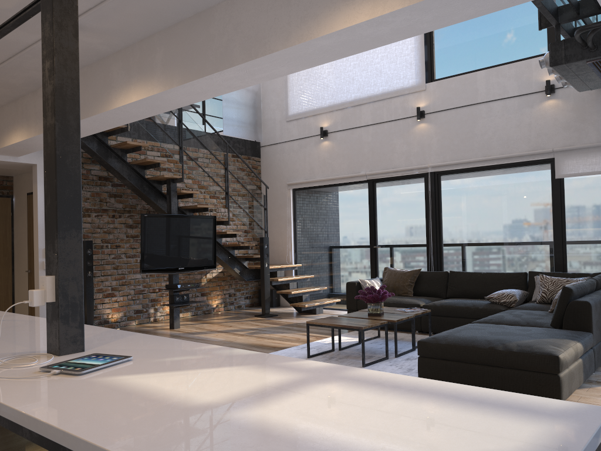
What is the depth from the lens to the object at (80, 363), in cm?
174.7
